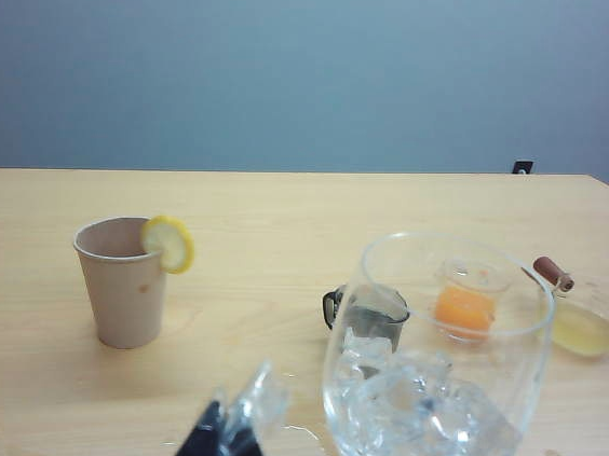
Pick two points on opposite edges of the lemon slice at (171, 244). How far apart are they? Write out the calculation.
Physical span ≈ 4.6 cm
Edges: (148, 221), (190, 263)
Span in pixels = √((190 − 148)² + (263 − 221)²) = 59 px
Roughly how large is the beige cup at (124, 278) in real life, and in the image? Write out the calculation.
Physical span ≈ 11.1 cm
Edges: (108, 218), (142, 344)
Span in pixels = √((142 − 108)² + (344 − 218)²) = 131 px
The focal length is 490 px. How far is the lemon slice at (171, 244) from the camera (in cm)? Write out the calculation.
Depth = focal length × physical span ÷ span in pixels = 490 × 4.6 ÷ 59 = 38.2 cm
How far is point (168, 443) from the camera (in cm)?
33.5
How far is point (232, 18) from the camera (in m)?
1.589
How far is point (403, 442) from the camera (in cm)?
17.7
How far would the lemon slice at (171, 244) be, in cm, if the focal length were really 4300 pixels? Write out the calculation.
Depth = focal length × physical span ÷ span in pixels = 4300 × 4.6 ÷ 59 = 335.3 cm
